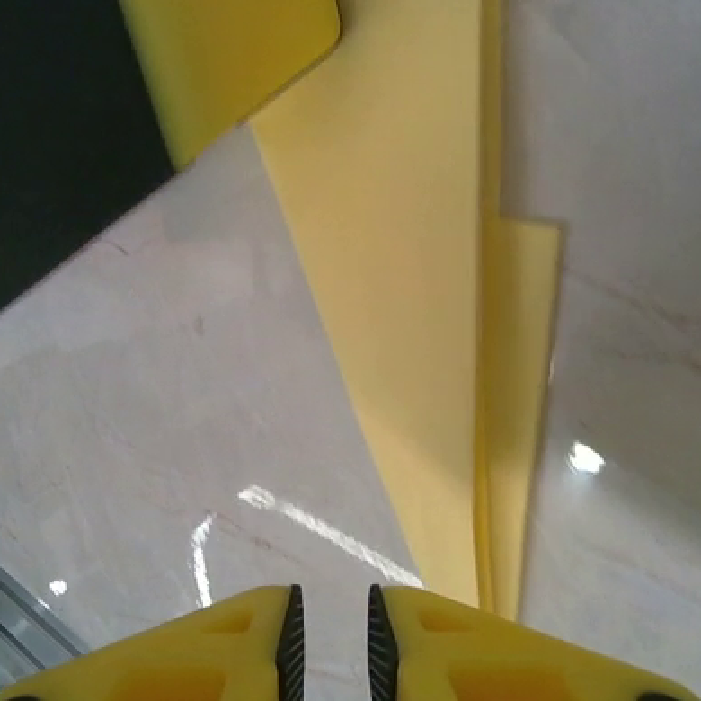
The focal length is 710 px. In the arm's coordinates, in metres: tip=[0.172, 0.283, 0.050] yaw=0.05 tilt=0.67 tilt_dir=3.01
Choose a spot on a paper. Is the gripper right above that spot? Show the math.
Paper: at (414, 281)
Where the gripper would land: (475, 493)
Error right in the image ≈ -0.013 m
Error up in the image ≈ 0.036 m
Image right, in the arm's axes = (cos(yaw), sin(yaw)) = (cos(0.05), sin(0.05)) = (0.999, 0.050)
Image up, in the arm's axes = (-sin(yaw), cos(yaw)) = (-0.050, 0.999)
Move = error right * image right + error up * image up = -0.013 * (0.999, 0.050) + 0.036 * (-0.050, 0.999) = (-0.015, 0.035) m
Target = tip + move = (0.172, 0.283) + (-0.015, 0.035) = (0.157, 0.318) m
Length of the move = sqrt((-0.015)^2 + 0.035^2) = 0.038 m
Lined up (within 0.02 m)? 0.038 >= 0.02, so no
